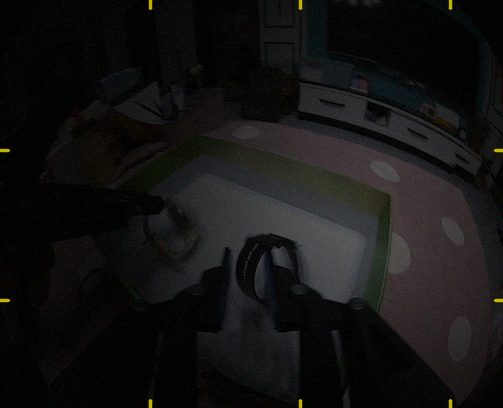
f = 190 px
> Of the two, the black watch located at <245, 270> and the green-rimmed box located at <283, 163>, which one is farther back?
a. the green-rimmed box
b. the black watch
a.
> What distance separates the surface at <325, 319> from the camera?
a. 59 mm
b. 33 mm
a.
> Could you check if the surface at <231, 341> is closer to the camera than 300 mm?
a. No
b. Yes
b.
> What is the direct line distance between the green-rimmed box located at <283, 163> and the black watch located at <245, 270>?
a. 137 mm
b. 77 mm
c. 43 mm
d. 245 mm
a.
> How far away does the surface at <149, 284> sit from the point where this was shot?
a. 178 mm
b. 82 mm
a.
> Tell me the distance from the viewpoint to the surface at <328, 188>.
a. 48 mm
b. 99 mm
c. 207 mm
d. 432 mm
c.
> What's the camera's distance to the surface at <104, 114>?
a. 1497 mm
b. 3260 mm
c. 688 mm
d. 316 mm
d.
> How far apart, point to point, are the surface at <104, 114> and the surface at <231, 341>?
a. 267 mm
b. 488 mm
b.
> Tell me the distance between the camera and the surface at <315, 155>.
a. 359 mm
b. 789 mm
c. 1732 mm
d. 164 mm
a.
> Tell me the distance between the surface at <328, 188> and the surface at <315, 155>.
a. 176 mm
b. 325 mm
a.
